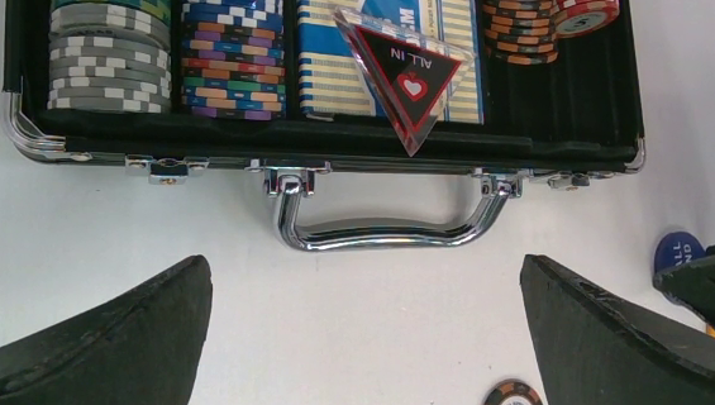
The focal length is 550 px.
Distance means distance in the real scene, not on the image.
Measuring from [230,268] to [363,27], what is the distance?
0.119m

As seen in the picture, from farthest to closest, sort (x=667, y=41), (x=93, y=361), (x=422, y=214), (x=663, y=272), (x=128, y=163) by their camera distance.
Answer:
(x=667, y=41)
(x=663, y=272)
(x=422, y=214)
(x=128, y=163)
(x=93, y=361)

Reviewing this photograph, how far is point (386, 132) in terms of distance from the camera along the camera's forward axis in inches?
8.79

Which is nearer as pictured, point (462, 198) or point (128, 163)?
point (128, 163)

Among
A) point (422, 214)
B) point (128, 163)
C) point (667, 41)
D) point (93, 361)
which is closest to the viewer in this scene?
point (93, 361)

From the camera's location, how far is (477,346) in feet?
0.907

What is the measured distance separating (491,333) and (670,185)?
170mm

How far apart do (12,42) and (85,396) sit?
0.475 ft

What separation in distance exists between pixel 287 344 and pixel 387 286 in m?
0.055

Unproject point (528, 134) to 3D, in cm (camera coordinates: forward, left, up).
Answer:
(27.7, -8.8, 3.5)

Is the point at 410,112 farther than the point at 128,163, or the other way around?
the point at 410,112

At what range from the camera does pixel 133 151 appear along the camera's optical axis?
0.626ft

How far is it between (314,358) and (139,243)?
0.089m

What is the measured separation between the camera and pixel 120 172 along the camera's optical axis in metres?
0.222

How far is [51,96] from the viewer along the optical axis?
0.601 ft

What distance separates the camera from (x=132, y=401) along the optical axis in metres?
0.101

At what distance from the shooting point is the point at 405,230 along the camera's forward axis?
26.1 cm

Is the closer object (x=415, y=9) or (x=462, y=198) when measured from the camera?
(x=415, y=9)

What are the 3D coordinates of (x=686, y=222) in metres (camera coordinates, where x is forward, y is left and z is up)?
(0.351, -0.217, -0.013)

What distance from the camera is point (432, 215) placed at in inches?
10.85

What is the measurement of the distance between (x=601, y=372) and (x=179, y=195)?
18.1cm

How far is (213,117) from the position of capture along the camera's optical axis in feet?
0.650

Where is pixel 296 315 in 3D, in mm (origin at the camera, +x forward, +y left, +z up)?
(242, 27, -50)
